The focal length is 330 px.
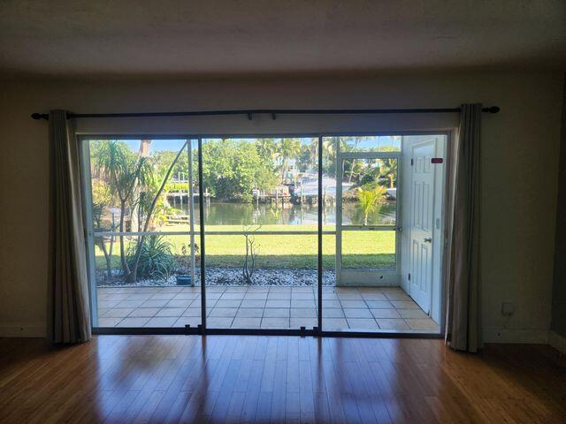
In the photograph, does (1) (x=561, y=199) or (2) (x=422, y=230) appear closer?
(1) (x=561, y=199)

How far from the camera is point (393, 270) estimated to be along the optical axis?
481cm

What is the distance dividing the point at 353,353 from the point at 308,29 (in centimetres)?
255

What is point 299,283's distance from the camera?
14.9ft

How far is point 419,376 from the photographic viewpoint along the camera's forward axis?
2.56 metres

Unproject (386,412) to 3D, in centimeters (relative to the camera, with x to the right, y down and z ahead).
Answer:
(66, 129, 215)

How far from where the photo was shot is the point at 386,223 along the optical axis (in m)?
4.80

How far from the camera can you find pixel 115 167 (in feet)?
11.5

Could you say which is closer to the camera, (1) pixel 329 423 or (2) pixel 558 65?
(1) pixel 329 423

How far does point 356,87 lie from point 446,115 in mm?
829

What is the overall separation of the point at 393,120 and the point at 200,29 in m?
1.82

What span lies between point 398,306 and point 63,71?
13.7 ft

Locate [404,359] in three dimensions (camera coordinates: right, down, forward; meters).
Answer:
(1.02, 1.25, 2.81)

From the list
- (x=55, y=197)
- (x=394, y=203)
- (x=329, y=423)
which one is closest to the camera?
(x=329, y=423)

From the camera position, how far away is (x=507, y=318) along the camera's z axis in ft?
10.2

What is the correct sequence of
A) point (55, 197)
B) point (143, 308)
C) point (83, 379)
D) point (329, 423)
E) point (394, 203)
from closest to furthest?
point (329, 423) → point (83, 379) → point (55, 197) → point (143, 308) → point (394, 203)

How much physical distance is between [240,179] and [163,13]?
81.9 inches

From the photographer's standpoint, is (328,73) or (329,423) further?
(328,73)

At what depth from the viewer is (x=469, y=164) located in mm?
2838

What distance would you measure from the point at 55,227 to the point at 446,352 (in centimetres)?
366

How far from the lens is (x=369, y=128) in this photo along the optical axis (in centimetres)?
304

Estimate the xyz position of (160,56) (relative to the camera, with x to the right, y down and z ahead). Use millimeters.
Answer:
(-911, -1154, 2484)

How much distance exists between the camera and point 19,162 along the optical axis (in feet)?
10.3
